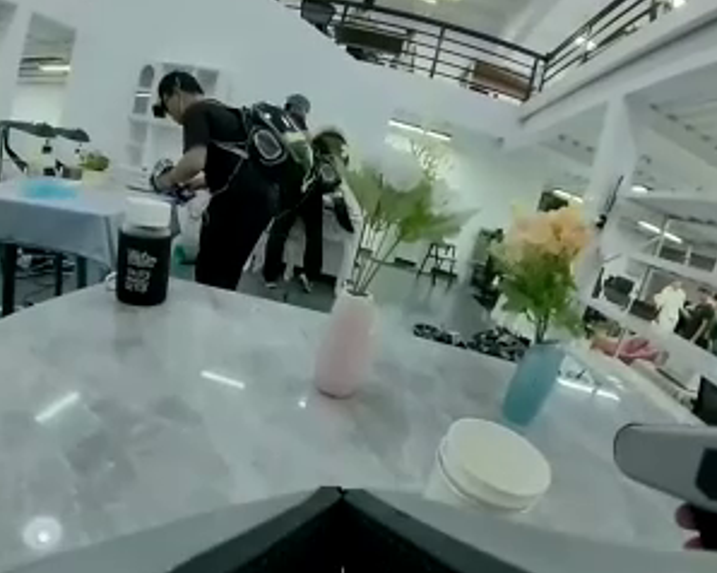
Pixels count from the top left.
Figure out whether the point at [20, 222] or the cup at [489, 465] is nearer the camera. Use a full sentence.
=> Out of the cup at [489, 465] and the point at [20, 222], closest to the camera is the cup at [489, 465].
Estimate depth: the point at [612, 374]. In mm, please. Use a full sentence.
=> The depth of the point at [612, 374] is 2370mm.
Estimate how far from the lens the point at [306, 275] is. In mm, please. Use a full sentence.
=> From the viewpoint of this photo, the point at [306, 275] is 3296mm away.
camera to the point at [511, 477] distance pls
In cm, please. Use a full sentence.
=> The camera is separated from the point at [511, 477] by 20.3cm.
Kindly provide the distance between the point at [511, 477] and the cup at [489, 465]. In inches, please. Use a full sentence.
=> A string stretched from the point at [511, 477] to the cup at [489, 465] would measure 0.6in.
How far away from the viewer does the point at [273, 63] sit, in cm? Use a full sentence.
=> The point at [273, 63] lies at roughly 326.5cm from the camera.
